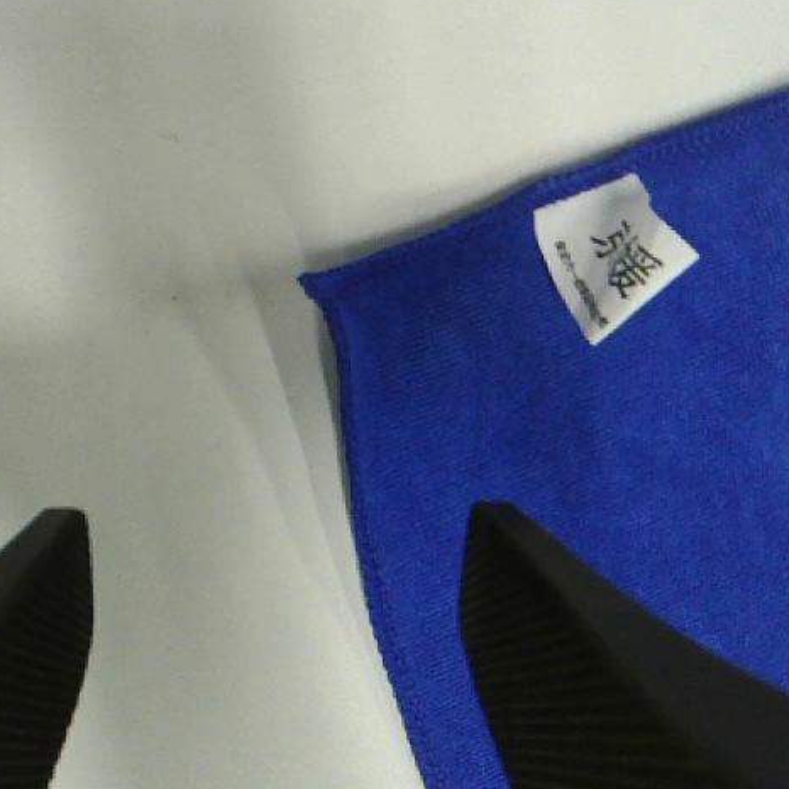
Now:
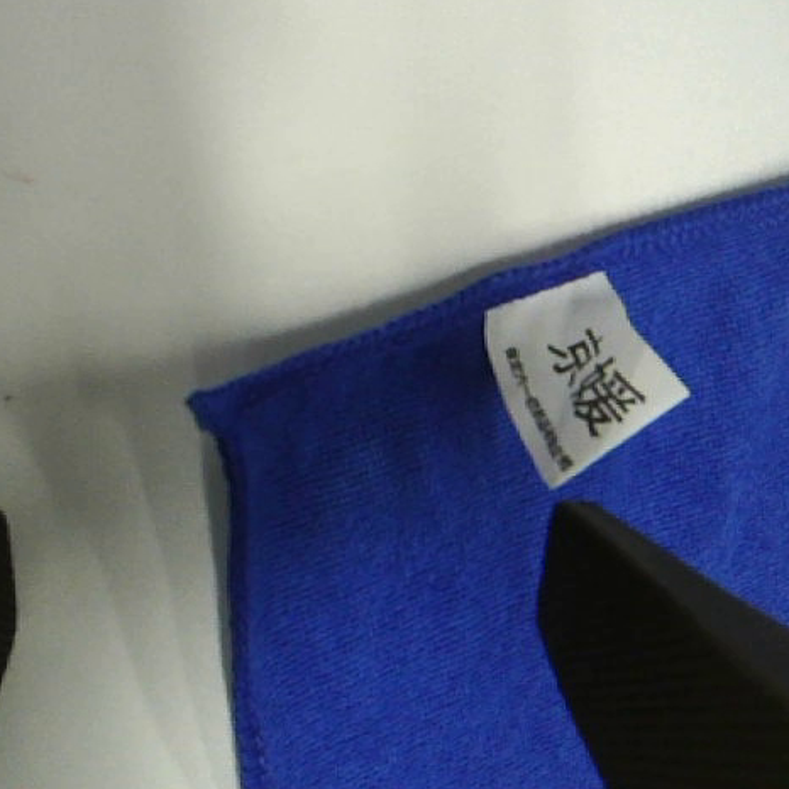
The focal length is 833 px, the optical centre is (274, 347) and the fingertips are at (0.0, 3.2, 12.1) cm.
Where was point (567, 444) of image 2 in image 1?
[604, 308]
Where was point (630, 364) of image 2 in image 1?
[650, 238]
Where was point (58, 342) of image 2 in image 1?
[206, 254]
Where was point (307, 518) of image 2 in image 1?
[401, 385]
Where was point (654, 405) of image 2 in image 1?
[670, 268]
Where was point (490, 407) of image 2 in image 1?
[545, 291]
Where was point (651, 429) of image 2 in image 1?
[673, 290]
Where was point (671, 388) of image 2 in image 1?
[683, 253]
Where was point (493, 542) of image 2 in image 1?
[560, 406]
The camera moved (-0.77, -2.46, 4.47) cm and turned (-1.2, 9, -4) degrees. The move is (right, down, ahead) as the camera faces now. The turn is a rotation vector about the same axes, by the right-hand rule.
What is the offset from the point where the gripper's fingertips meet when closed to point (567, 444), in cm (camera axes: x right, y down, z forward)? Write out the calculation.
Match in image 1: (604, 308)
Lens distortion: small
With the camera's turn undone = (604, 308) rotated by (1.2, -9, 4) degrees = (463, 310)
Parallax in y = 310 − 444 = -134 px
Pixels from centre = 310 − 347 = -37 px
Depth = (focal length × move down − pixels from centre × move ahead) / parallax = (833 × (-2.46) − (-37) × 4.47) / (-134) = (-2049.18 − (-165.39)) / (-134) = -1883.79 / (-134) = 14.1 cm
Right of the camera = (x − centre x) × depth / focal length = (567 − 274) × 14.1 / 833 = 5.0 cm
Down from the camera = (y − centre y) × depth / focal length = (444 − 347) × 14.1 / 833 = 1.6 cm
Offset = (right, down, depth) − fingertips = (5.0, 1.6, 14.1) − (0.0, 3.2, 12.1) = (5.0, -1.6, 2.0) cm
Is that point where the fingertips would close? no
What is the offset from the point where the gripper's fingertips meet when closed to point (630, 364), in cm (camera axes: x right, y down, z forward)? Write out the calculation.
Match in image 1: (650, 238)
Lens distortion: small
With the camera's turn undone = (650, 238) rotated by (1.2, -9, 4) degrees = (509, 247)
Parallax in x = 509 − 630 = -121 px
Pixels from centre = 509 − 274 = 235 px
Depth = (focal length × move right − pixels from centre × move ahead) / parallax = (833 × (-0.77) − 235 × 4.47) / (-121) = (-641.41 − 1050.45) / (-121) = -1691.86 / (-121) = 14.0 cm
Right of the camera = (x − centre x) × depth / focal length = (630 − 274) × 14.0 / 833 = 6.0 cm
Down from the camera = (y − centre y) × depth / focal length = (364 − 347) × 14.0 / 833 = 0.3 cm
Offset = (right, down, depth) − fingertips = (6.0, 0.3, 14.0) − (0.0, 3.2, 12.1) = (6.0, -2.9, 1.9) cm
Is that point where the fingertips would close? no
